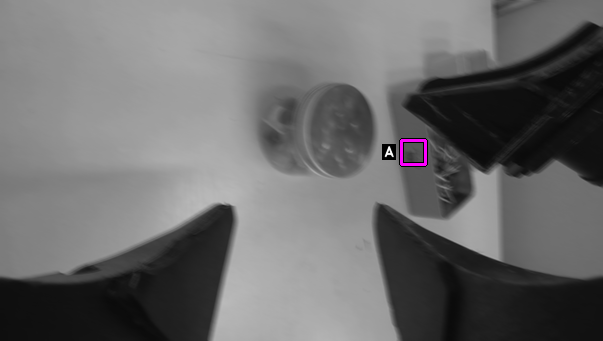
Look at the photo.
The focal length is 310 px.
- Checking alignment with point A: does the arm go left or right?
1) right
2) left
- 1) right
